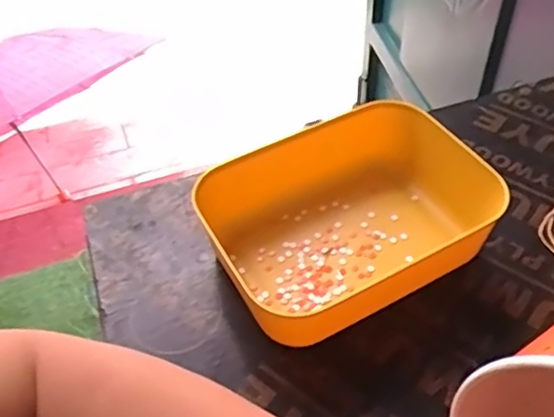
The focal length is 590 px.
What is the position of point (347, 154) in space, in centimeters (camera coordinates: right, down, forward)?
(5.5, -4.2, 46.4)

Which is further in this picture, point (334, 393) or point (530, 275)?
point (530, 275)

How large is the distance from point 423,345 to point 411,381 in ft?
0.088

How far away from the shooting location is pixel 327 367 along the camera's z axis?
1.234ft

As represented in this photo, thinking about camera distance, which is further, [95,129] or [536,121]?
[95,129]

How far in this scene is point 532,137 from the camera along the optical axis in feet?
1.682

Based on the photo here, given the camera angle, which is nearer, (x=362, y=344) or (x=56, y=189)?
(x=362, y=344)

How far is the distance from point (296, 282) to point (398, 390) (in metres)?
0.102

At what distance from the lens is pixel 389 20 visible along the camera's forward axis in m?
1.313

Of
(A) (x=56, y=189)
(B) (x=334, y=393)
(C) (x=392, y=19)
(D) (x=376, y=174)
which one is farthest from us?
(A) (x=56, y=189)

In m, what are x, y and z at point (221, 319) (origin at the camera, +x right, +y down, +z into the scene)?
(-0.038, 0.075, 0.400)

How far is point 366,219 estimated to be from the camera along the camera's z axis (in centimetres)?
45.3

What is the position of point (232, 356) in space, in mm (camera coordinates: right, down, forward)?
(-29, 96, 385)

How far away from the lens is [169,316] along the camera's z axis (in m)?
0.405

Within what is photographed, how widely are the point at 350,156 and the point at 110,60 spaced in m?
1.281

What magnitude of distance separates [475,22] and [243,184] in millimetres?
619

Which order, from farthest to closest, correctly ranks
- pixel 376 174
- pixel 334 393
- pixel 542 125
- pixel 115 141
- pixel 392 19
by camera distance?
pixel 115 141 > pixel 392 19 > pixel 542 125 > pixel 376 174 > pixel 334 393

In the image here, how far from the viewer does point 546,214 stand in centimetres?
45.1

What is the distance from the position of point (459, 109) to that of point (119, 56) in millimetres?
1310

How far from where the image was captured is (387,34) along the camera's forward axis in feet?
4.347

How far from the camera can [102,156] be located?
2224mm

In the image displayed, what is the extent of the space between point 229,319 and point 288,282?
50mm

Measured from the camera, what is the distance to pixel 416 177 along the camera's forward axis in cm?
46.8
